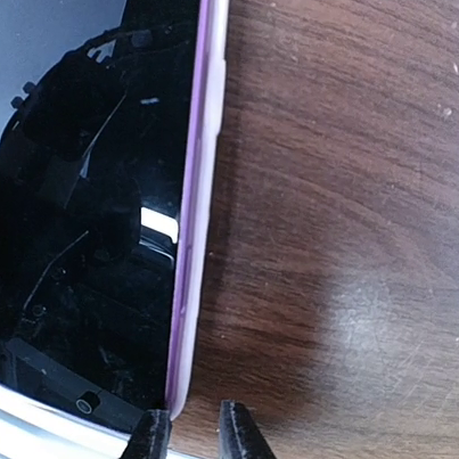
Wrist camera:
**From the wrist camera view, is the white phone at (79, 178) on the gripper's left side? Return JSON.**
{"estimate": true}

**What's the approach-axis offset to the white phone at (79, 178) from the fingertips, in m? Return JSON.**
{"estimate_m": 0.022}

